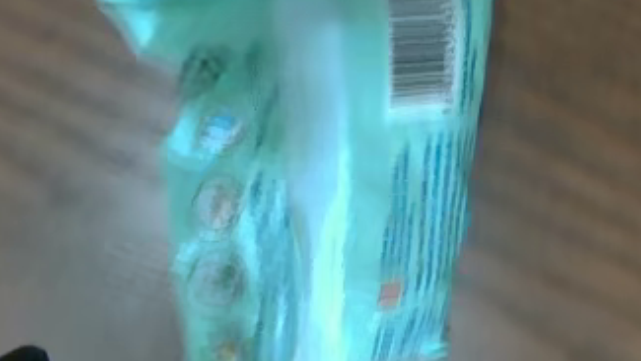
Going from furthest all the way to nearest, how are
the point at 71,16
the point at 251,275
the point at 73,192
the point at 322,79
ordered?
the point at 73,192, the point at 71,16, the point at 251,275, the point at 322,79

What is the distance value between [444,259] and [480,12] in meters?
0.057

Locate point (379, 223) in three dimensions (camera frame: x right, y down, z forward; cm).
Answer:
(1.3, 0.9, 13.5)

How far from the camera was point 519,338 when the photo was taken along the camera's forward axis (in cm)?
19.6

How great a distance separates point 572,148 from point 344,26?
81 mm

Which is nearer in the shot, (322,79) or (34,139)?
(322,79)

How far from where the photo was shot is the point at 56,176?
188 mm

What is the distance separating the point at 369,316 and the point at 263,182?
0.133 feet

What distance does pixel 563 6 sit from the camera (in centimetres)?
15.1

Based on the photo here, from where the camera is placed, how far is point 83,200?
0.191m

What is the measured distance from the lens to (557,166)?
170 mm

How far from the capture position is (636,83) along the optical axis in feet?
0.516

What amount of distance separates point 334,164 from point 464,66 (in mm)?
33

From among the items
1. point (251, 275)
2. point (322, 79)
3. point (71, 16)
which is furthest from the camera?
point (71, 16)

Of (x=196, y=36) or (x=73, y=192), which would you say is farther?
(x=73, y=192)

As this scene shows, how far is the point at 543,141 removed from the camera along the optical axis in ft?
0.547

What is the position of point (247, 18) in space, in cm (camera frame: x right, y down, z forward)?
(-1.4, -3.0, 12.0)

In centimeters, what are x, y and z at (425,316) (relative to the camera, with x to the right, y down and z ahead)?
(2.5, 3.3, 15.4)

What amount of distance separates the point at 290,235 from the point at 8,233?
0.353 ft

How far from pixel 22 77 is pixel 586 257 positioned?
164mm

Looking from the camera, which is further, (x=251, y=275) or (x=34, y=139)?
(x=34, y=139)

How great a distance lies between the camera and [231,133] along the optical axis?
129 mm

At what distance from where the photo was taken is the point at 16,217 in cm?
19.6
